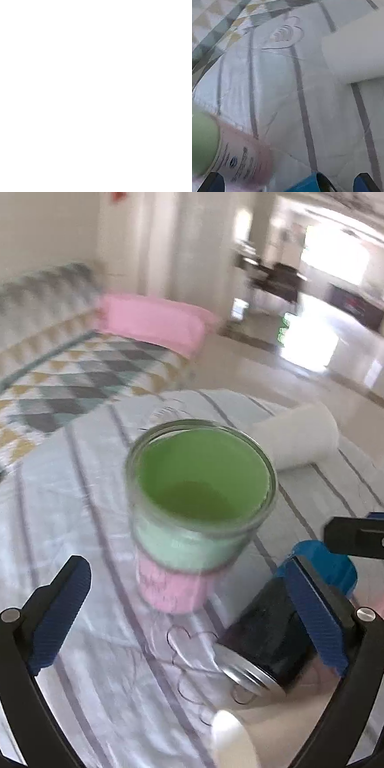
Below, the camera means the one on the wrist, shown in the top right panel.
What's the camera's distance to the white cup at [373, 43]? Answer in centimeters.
16.6 centimeters from the camera.

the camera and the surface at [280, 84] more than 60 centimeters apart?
No

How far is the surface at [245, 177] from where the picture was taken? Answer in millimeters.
It's roughly 178 millimeters from the lens.

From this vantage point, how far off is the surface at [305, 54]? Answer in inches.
About 10.4 inches from the camera.

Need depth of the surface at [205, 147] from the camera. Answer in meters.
Looks like 0.142 meters.

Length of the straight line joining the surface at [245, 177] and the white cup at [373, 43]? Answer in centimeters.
Close to 16.4 centimeters.

